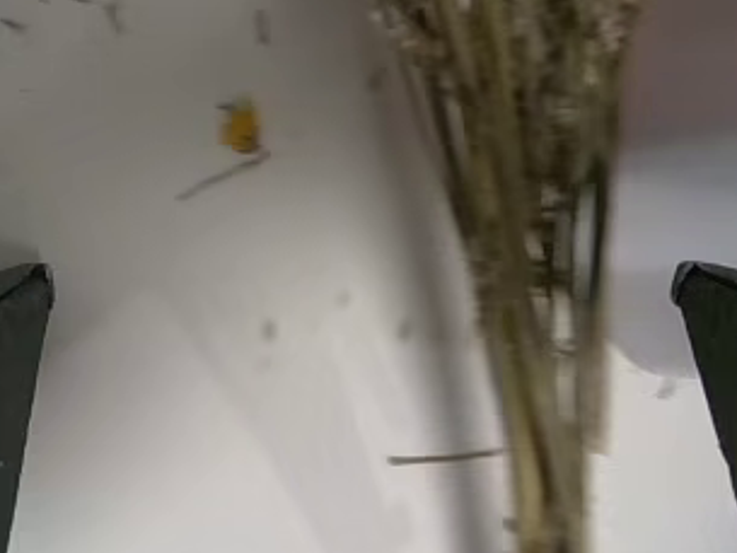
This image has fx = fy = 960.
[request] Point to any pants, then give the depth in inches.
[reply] Not in this picture
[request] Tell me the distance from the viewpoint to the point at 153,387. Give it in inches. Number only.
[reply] 4.8
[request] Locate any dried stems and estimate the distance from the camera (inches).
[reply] 540,440, 5.0 inches
